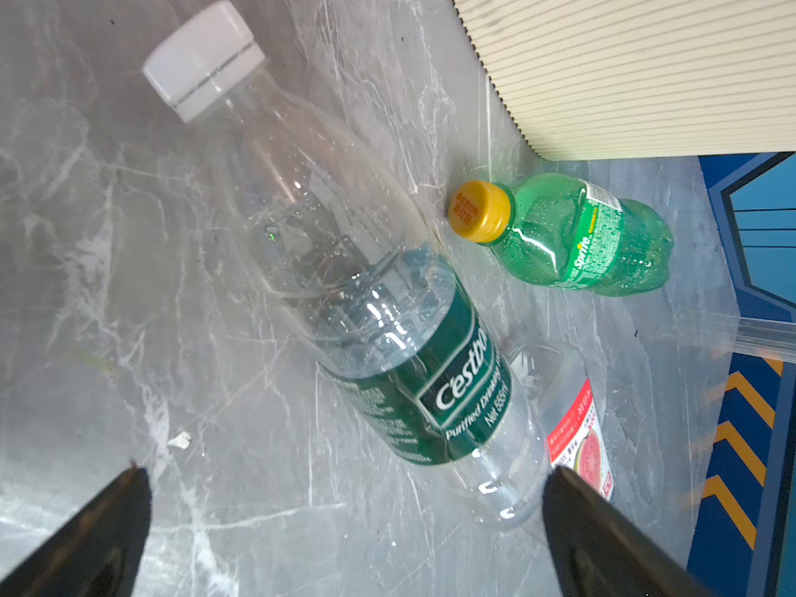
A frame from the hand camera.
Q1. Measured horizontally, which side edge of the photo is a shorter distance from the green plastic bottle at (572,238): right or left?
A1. right

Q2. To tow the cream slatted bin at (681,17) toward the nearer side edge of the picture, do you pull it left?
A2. no

